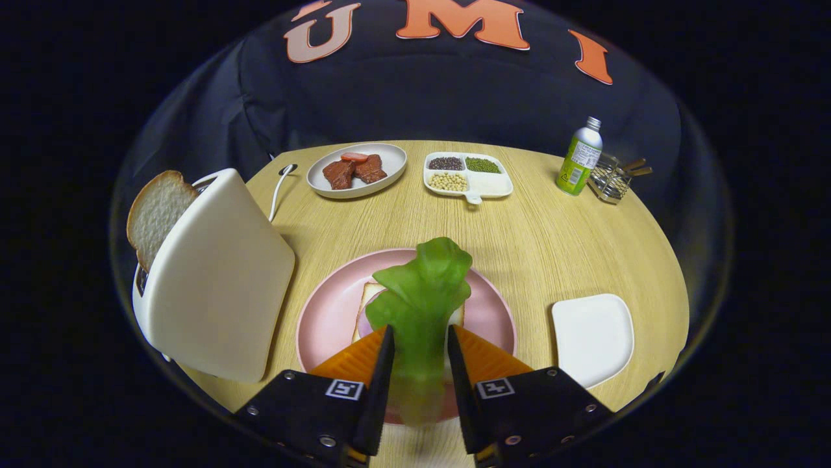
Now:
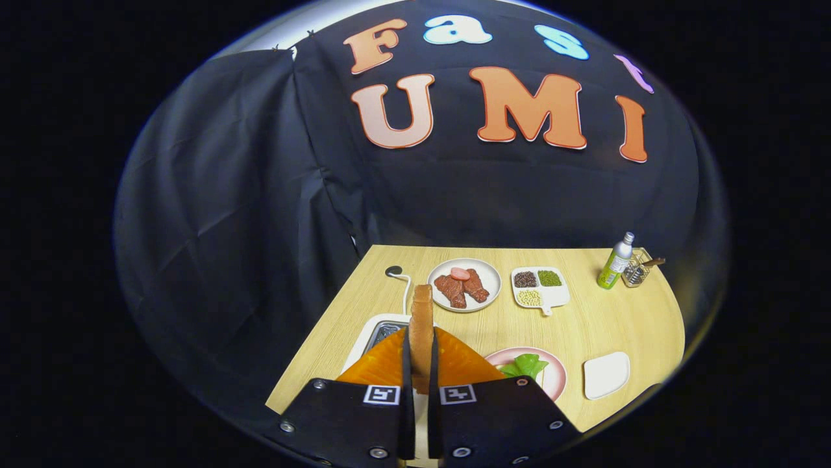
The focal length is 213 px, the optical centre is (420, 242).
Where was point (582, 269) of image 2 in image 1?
[533, 166]
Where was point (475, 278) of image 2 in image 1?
[374, 161]
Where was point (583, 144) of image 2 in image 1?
[525, 47]
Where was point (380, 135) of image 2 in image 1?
[300, 54]
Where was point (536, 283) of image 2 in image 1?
[461, 168]
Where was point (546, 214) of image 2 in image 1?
[484, 108]
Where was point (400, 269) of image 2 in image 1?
[295, 166]
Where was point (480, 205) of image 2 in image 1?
[400, 99]
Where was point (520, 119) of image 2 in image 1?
[446, 21]
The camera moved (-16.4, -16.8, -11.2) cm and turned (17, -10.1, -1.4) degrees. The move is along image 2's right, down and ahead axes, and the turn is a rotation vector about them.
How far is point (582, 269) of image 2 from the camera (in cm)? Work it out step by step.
Same point in image 1: (533, 166)
Lens distortion: too large to triangulate
Depth ≈ 52.9 cm
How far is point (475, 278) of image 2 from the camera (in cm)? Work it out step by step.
Same point in image 1: (374, 161)
Lens distortion: too large to triangulate
Depth ≈ 55.6 cm
